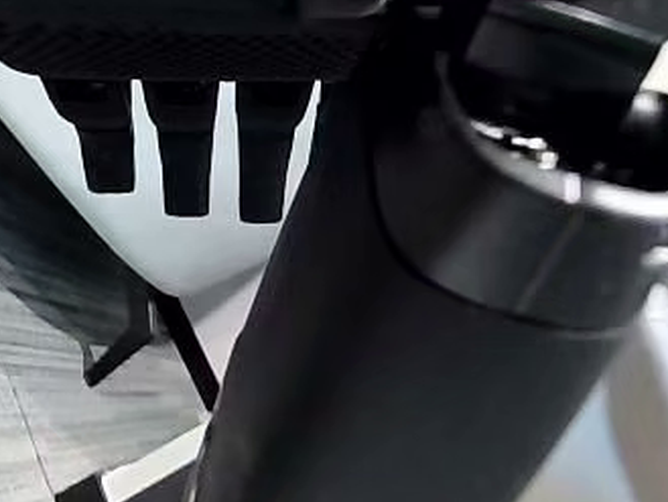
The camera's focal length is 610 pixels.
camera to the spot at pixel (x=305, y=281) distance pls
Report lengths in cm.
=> Around 7.2 centimetres
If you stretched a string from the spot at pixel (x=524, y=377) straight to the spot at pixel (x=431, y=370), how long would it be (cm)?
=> Around 0.9 centimetres
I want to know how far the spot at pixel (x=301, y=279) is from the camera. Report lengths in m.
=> Around 0.072 metres
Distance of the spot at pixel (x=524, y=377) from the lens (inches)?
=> Around 2.7 inches
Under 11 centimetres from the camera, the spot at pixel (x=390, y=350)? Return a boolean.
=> True
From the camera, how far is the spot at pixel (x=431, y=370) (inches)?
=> Around 2.7 inches
